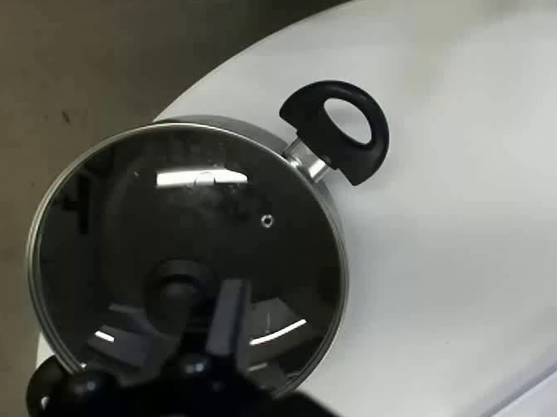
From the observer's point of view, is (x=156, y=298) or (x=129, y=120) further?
(x=129, y=120)

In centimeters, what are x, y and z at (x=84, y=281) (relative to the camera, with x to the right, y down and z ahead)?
(-17.1, 6.5, 53.9)

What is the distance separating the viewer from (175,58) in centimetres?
123.8

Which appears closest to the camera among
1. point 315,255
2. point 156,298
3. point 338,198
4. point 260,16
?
point 156,298

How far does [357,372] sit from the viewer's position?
2.014 feet

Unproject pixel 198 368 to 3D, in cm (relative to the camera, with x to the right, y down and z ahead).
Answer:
(-1.5, 3.0, 11.2)

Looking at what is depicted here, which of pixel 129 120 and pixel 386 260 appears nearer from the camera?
pixel 386 260

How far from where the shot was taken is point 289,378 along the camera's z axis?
0.508 meters

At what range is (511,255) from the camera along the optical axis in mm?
565

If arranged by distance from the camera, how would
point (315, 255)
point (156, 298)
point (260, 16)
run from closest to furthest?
point (156, 298) < point (315, 255) < point (260, 16)

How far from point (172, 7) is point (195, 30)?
2.38 inches

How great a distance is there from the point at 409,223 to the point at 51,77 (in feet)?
3.151

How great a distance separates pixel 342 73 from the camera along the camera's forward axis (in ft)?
1.726

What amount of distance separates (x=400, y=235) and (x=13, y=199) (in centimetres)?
104.3

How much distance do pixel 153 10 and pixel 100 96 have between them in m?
0.207

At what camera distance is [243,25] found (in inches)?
47.57

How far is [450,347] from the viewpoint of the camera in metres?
0.596

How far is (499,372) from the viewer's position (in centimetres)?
59.7

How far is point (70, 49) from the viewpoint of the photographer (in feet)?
4.117

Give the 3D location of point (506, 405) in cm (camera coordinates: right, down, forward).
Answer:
(23.4, 20.3, 60.4)

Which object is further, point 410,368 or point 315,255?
point 410,368

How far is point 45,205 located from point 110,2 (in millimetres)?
872

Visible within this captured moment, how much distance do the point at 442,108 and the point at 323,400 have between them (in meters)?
0.320
